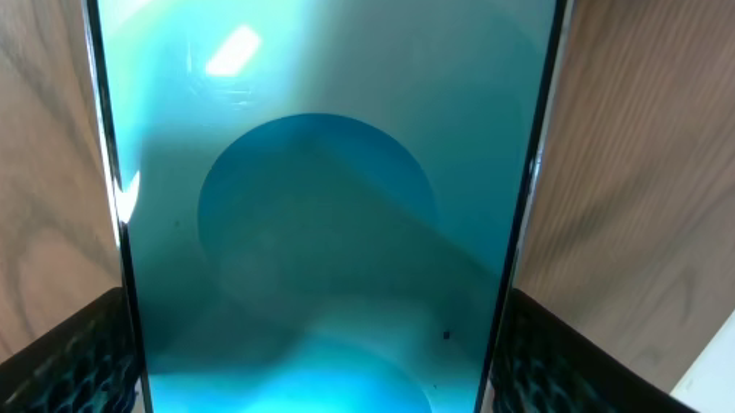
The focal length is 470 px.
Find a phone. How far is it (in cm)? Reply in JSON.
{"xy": [325, 63], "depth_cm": 7.2}
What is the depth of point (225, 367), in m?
0.094
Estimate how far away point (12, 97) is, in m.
0.189
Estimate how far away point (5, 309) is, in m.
0.254
